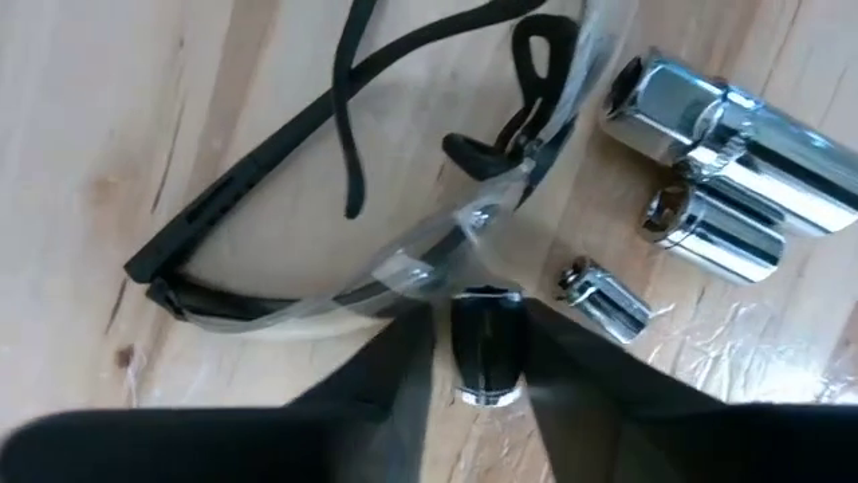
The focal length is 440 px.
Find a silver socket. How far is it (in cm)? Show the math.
Position in the image: (695, 122)
Edges: (715, 188), (761, 100)
Apparent span = sqrt((761 - 715)^2 + (188 - 100)^2) = 99 px
Real span: about 1.9 cm
Distance from the camera = focal length * real span / apparent span = 440 * 1.9 / 99 = 8.4 cm
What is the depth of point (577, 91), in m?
0.10
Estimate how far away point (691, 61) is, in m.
0.10
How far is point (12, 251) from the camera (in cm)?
9.5
